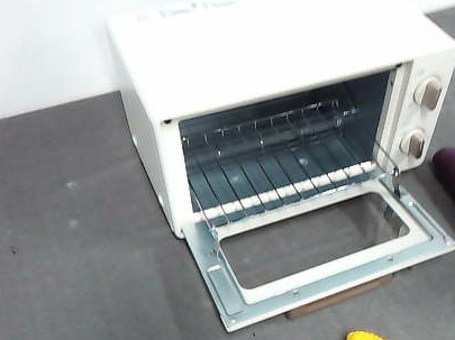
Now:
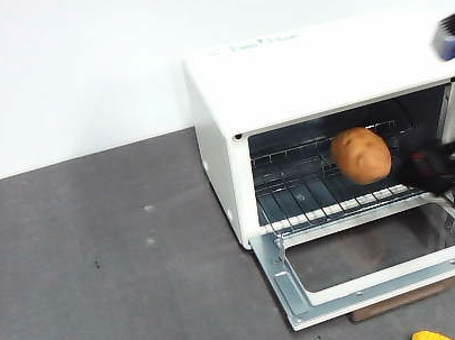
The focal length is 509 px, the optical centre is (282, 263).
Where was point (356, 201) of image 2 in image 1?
[294, 188]
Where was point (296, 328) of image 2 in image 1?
[229, 329]
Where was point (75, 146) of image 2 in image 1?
out of view
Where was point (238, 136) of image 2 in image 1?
[167, 121]
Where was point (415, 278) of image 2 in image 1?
[352, 276]
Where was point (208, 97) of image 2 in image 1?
[134, 73]
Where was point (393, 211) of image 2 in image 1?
[333, 200]
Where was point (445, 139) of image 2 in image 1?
[388, 124]
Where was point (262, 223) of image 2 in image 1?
[195, 210]
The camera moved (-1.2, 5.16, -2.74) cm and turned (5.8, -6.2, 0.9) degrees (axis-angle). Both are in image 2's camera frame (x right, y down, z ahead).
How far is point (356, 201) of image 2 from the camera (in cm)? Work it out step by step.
In image 1: (294, 188)
Lens distortion: small
Without the rotation = (294, 188) rotated by (-5.8, 6.2, -0.9) degrees = (348, 239)
Parallax in y = 239 - 201 = 38 px
Pixels from centre = 239 - 263 = -24 px
Depth = (focal length × move down - pixels from centre × move ahead) / parallax = (509 × 5.16 - (-24) × (-2.74)) / 38 = (2626.44 - 65.76) / 38 = 2560.68 / 38 = 67.4 cm
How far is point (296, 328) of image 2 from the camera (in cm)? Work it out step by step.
In image 1: (229, 329)
Lens distortion: small
Without the rotation = (229, 329) rotated by (-5.8, 6.2, -0.9) degrees = (285, 382)
Parallax in y = 382 - 328 = 54 px
Pixels from centre = 382 - 263 = 119 px
Depth = (focal length × move down - pixels from centre × move ahead) / parallax = (509 × 5.16 - 119 × (-2.74)) / 54 = (2626.44 - (-326.06)) / 54 = 2952.5 / 54 = 54.7 cm
